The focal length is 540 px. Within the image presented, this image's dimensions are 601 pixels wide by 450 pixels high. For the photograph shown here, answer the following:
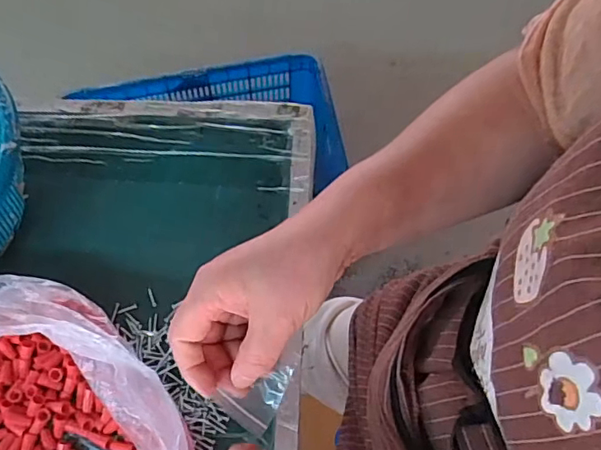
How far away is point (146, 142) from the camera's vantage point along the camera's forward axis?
0.607 meters

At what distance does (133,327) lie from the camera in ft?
1.615

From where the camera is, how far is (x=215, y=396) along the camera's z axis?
1.030 feet

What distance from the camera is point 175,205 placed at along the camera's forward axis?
56.0 cm

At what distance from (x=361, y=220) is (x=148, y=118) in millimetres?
384

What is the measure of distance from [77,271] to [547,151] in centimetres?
42.4

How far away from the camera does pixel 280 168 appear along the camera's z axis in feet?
1.947

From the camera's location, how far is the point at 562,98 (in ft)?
1.106

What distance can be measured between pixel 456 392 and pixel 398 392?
43 millimetres

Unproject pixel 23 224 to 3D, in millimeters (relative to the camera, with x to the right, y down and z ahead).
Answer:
(-294, -1, 542)

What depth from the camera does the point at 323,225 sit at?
0.318 m

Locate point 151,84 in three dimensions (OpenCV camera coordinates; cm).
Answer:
(-33.9, -30.8, 121.6)

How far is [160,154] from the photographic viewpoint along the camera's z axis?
599 millimetres

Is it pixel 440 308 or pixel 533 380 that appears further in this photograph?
pixel 440 308

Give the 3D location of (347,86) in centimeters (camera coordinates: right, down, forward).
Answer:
(13.4, -41.5, 175.1)

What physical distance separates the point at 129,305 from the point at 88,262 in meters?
0.072

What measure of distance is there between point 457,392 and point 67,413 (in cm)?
32.6

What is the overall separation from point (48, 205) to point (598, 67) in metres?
0.497

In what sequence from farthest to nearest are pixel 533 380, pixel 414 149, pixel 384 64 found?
pixel 384 64 > pixel 414 149 > pixel 533 380

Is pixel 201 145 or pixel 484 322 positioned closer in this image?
pixel 484 322

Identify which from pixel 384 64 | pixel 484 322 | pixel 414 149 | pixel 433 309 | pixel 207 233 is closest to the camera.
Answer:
pixel 484 322

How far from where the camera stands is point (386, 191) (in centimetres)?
33.4

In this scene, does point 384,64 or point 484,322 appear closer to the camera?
point 484,322
